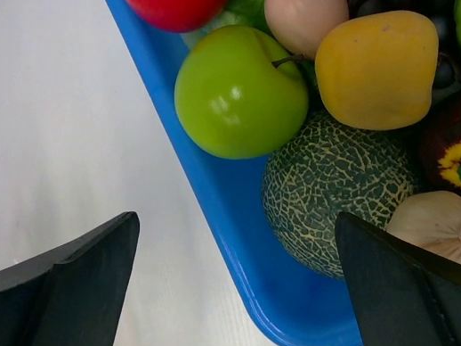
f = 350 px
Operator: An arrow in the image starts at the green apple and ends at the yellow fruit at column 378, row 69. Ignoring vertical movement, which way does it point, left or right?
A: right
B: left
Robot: A: right
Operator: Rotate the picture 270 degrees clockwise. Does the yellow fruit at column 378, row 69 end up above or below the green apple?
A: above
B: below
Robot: A: above
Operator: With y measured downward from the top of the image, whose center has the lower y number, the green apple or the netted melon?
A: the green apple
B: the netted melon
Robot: A: the green apple
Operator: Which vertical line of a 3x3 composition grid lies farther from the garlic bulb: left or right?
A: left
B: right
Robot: A: left
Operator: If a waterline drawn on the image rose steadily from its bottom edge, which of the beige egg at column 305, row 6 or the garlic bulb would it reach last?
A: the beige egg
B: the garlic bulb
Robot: A: the beige egg
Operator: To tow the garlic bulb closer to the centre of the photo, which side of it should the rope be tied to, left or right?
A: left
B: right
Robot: A: left
